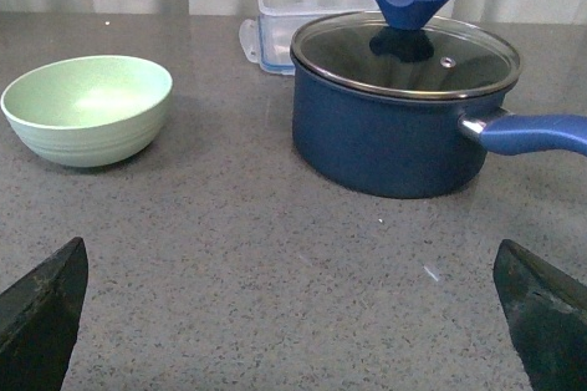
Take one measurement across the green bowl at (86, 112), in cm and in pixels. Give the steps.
True size ≈ 12.2 cm
Opposite edges: (3, 111), (167, 111)
Size in the image = 167 − 3 = 164 px
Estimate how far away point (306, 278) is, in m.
0.299
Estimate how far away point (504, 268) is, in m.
0.097
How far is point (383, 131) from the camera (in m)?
0.335
